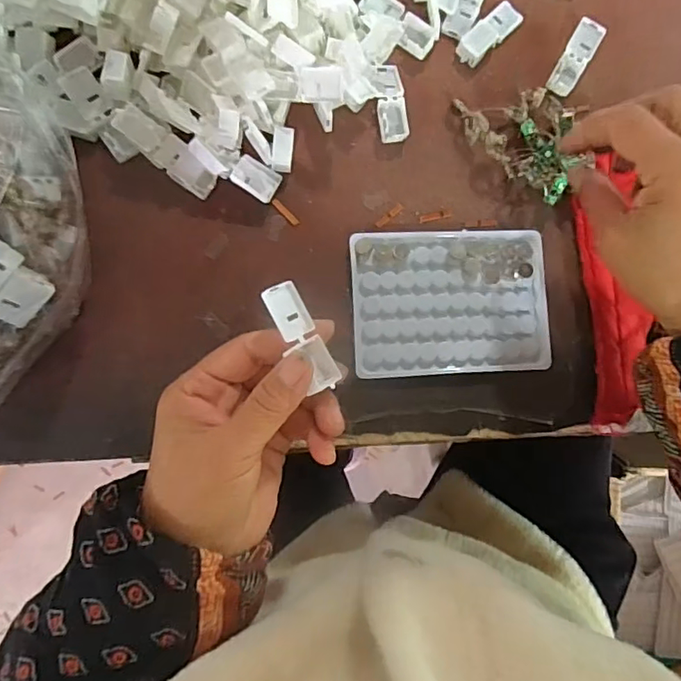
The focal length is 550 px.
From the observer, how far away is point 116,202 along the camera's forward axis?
354 millimetres

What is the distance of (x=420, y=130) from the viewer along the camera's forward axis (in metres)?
0.368

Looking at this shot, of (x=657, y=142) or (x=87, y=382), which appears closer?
(x=657, y=142)

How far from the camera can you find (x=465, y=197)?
0.364 m

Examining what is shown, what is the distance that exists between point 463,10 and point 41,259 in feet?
1.038

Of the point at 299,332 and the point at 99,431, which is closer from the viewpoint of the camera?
the point at 299,332

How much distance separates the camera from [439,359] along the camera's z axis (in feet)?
1.153

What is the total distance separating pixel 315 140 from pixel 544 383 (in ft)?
0.737

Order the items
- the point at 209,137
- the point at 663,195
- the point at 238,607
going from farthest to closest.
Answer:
the point at 209,137 → the point at 238,607 → the point at 663,195

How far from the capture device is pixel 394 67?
371 millimetres

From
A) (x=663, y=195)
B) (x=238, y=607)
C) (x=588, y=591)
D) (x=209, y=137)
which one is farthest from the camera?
(x=588, y=591)

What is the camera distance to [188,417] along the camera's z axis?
0.272m

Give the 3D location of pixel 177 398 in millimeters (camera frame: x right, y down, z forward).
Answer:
(-78, 28, 274)

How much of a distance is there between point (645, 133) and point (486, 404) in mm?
184

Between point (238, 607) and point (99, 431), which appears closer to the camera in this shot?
point (238, 607)

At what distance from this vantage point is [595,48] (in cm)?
37.2

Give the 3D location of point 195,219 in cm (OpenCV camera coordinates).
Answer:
(-9.0, -7.7, 35.5)

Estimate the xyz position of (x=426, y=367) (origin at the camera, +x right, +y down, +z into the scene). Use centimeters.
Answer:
(5.7, 1.7, 35.2)

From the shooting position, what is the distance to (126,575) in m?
0.253

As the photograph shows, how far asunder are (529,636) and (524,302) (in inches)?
7.93

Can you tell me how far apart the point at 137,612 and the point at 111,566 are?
0.023m

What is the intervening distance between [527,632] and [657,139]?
23.9 centimetres

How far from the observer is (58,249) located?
30.0 cm
